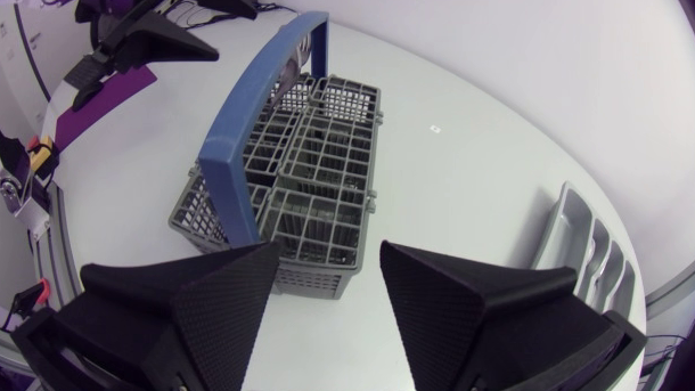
[request] Depth reading at the spot at pixel (304, 320) in millimeters? A rough figure will do. Digits only.
[reply] 248
[request] Depth reading at the spot at pixel (148, 125) in millimeters? A rough figure will do. Digits only.
[reply] 380
[request] Depth reading at the spot at pixel (160, 254) in millimeters? A rough figure will do. Digits only.
[reply] 259
[request] Depth reading at the spot at pixel (199, 94) in millimeters? A rough figure will do. Digits only.
[reply] 442
[request] Depth reading at the spot at pixel (523, 87) in millimeters? A rough figure will do. Digits only.
[reply] 490
